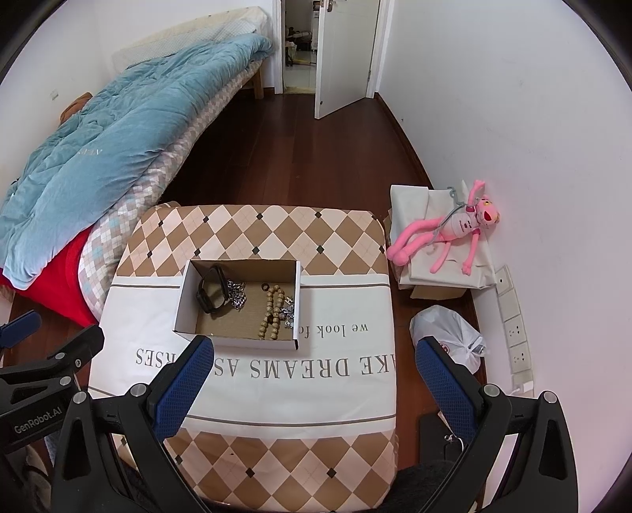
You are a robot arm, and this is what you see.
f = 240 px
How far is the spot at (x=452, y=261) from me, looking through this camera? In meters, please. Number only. 0.753
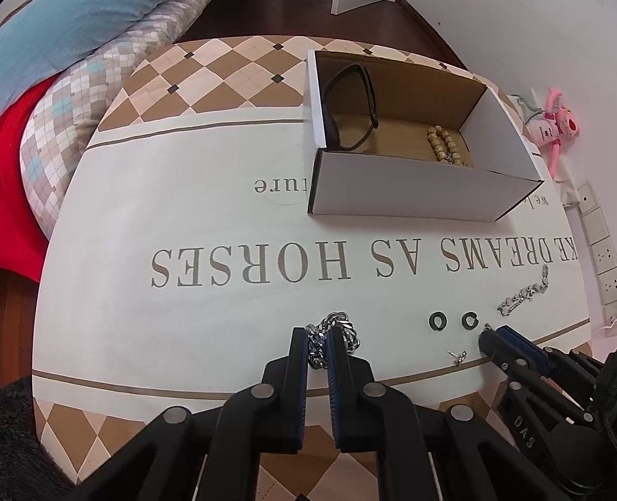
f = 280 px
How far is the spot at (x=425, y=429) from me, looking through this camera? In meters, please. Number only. 0.060
